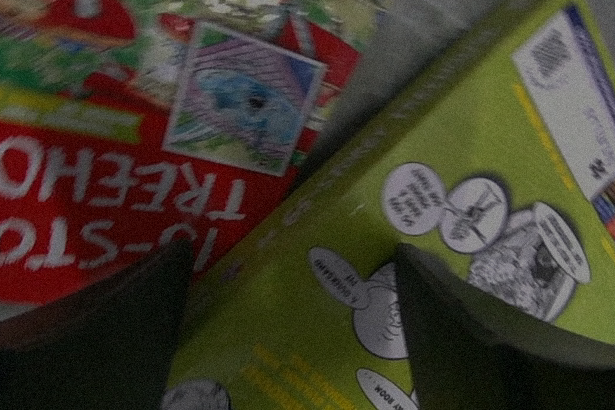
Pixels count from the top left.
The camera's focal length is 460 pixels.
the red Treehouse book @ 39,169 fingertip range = 7.5 cm
